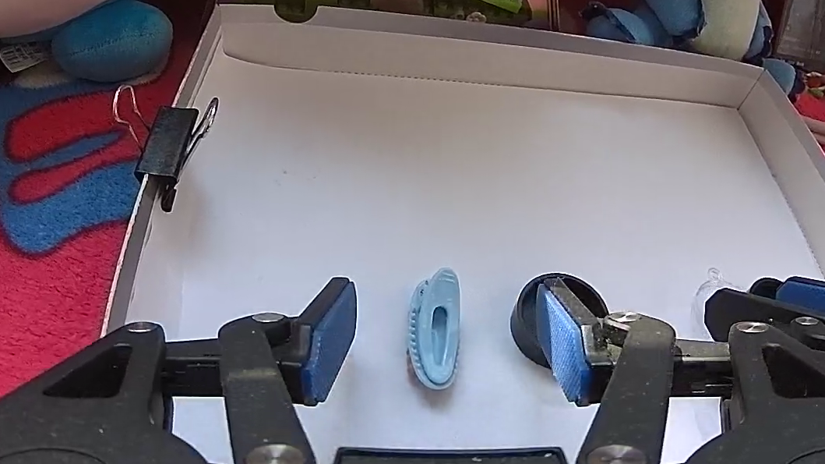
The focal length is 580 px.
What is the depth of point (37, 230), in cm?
17.7
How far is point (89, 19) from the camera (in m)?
0.226
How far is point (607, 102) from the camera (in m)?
0.297
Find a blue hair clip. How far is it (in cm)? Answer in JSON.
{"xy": [434, 304], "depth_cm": 18.2}
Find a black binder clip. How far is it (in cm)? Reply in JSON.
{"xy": [174, 135], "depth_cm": 18.2}
